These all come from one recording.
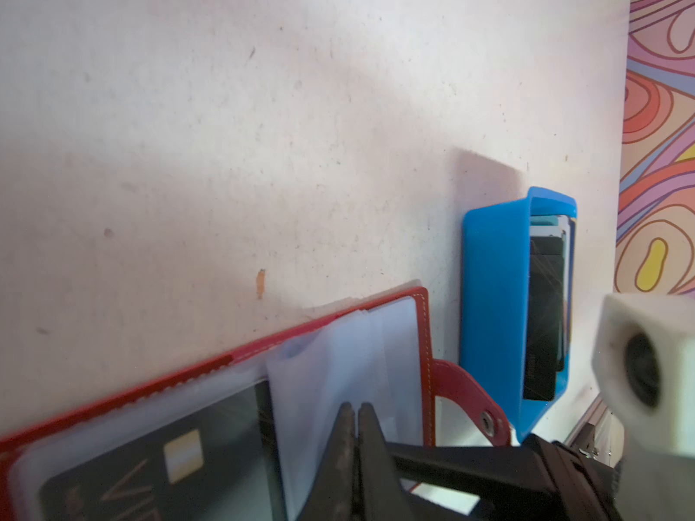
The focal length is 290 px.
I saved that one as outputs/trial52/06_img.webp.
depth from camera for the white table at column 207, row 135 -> 89 mm
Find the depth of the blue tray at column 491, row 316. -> 165 mm
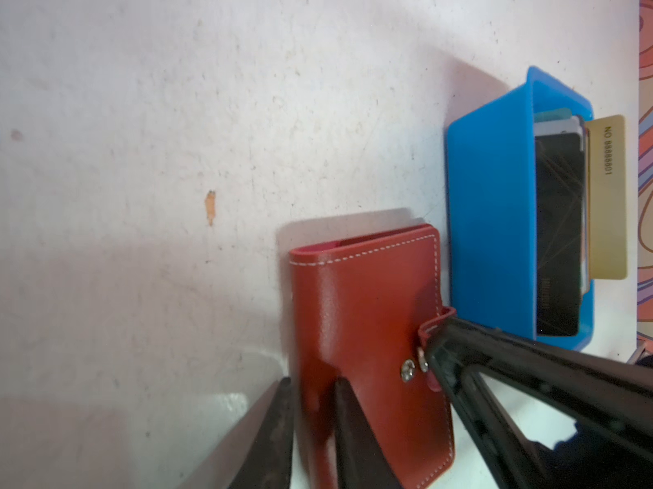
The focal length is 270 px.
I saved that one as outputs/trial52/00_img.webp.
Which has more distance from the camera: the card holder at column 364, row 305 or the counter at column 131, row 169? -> the card holder
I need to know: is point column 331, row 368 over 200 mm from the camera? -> no
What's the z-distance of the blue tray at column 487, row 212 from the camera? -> 132 mm
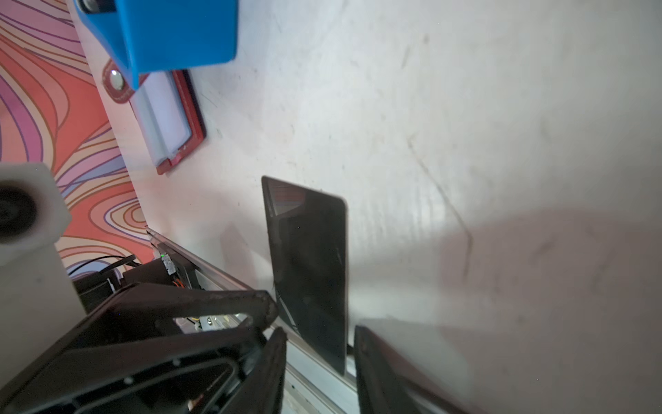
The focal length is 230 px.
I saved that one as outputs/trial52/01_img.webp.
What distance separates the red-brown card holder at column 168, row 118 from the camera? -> 169 mm
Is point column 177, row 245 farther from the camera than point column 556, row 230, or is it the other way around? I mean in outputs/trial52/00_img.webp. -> point column 556, row 230
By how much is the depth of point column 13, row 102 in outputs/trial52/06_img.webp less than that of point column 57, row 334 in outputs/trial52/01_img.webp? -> 44 mm
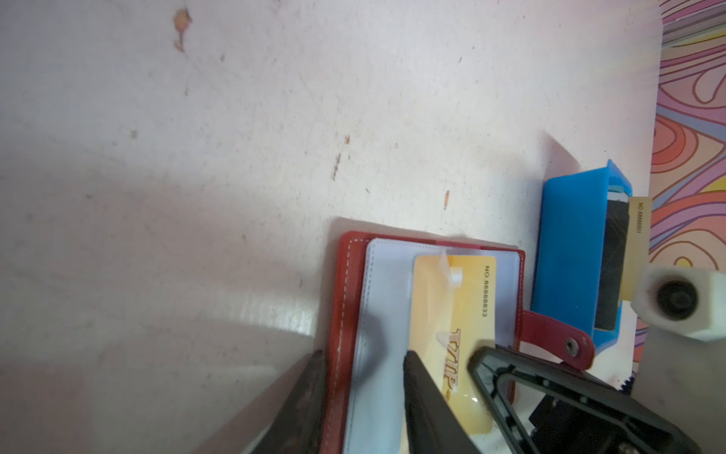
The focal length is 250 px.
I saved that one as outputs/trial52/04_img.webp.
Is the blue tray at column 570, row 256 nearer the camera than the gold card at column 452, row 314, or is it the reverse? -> the gold card
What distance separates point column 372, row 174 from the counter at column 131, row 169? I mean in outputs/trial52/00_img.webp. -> 88 mm
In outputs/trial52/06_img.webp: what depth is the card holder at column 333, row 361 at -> 117 mm
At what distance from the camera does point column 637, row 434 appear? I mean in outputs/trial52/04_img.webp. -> 111 mm
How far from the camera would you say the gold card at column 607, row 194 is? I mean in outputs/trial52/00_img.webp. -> 162 mm
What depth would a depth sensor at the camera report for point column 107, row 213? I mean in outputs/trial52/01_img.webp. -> 549 mm
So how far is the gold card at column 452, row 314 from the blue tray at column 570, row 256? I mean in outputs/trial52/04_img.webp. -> 129 mm
